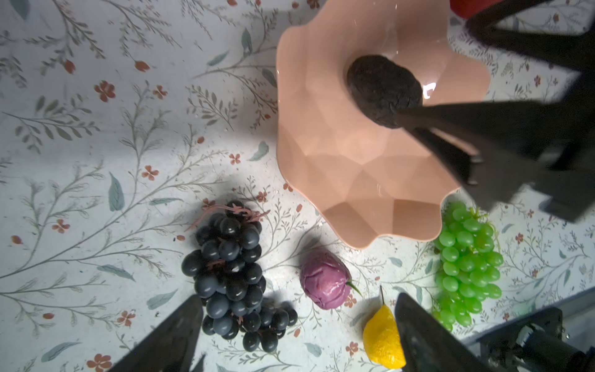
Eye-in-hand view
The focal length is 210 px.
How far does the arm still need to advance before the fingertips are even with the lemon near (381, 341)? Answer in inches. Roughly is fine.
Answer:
3in
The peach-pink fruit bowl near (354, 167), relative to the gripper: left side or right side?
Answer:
right
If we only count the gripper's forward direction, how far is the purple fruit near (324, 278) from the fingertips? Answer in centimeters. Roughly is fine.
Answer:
9cm
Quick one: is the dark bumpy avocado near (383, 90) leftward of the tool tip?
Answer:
no
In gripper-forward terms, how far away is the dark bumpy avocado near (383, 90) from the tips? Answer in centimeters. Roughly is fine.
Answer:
17cm
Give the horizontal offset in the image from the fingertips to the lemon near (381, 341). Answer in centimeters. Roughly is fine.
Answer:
10cm right
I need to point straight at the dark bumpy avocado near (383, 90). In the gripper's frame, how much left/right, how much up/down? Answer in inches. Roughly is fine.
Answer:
4in right, 3in up
